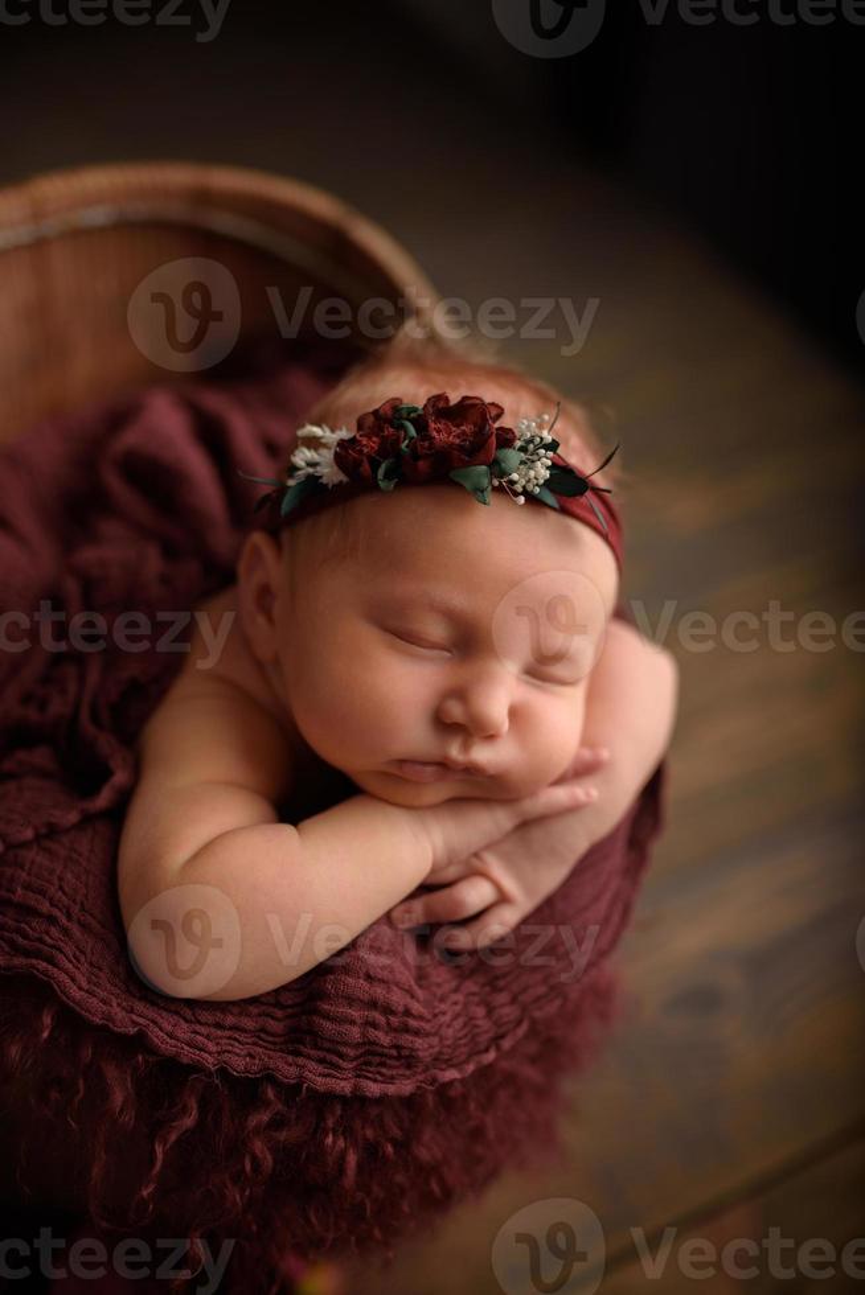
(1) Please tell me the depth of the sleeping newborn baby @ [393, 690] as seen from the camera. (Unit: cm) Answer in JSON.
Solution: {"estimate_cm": 53.5}
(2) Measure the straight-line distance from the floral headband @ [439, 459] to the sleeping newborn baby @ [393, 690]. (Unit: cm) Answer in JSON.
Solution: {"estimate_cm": 6.4}
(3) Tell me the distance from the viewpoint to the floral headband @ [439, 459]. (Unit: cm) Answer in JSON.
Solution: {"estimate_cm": 53.3}
